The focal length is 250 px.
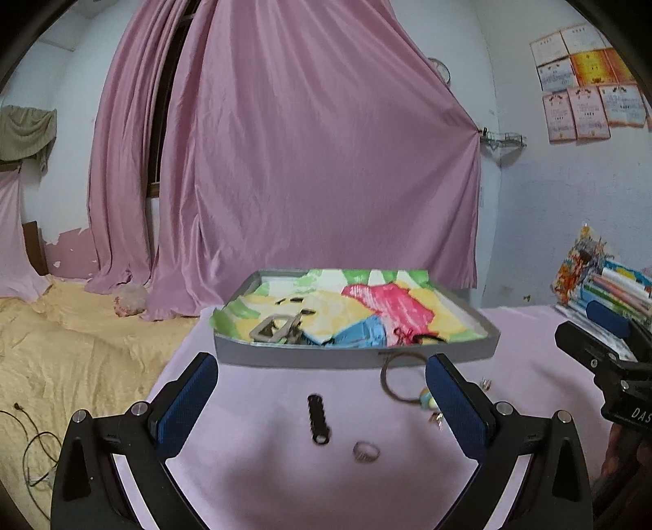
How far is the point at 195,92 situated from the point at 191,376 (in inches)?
50.79

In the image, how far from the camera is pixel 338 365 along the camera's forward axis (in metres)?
0.249

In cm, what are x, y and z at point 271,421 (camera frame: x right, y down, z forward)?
(-4.2, 11.3, 18.2)

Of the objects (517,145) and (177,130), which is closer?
(177,130)

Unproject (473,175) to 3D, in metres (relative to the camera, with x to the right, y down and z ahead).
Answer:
(0.784, -0.565, 1.048)

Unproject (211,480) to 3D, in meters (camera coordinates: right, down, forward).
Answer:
(-0.075, 0.133, 0.119)

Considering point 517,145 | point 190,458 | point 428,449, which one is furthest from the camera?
point 517,145

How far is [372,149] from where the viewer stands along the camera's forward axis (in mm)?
994

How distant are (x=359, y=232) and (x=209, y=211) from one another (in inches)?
25.51

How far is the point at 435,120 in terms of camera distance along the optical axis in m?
0.944

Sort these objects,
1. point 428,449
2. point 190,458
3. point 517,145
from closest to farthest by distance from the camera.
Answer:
1. point 190,458
2. point 428,449
3. point 517,145

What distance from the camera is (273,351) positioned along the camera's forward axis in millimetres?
238

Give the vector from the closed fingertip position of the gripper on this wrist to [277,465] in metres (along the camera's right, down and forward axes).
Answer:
(-0.032, 0.093, 0.011)

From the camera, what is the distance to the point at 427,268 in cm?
113.4

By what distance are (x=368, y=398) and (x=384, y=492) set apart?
9.9 centimetres

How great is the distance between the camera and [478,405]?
0.208ft

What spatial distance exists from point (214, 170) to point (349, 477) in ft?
3.541

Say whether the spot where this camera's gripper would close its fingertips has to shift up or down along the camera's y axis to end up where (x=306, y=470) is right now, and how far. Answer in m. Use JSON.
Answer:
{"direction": "down", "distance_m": 0.095}

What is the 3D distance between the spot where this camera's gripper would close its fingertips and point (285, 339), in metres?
0.132

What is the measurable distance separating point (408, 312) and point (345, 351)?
0.645 ft

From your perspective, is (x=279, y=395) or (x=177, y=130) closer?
(x=279, y=395)

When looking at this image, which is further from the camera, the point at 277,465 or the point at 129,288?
the point at 129,288

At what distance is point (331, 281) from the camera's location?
18.25 inches

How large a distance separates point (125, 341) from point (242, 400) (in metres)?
0.811

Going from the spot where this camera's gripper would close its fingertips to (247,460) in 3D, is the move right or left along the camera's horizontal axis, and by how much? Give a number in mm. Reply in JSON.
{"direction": "left", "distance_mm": 54}

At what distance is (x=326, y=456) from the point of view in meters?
0.153

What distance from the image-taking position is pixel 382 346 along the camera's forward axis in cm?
24.0
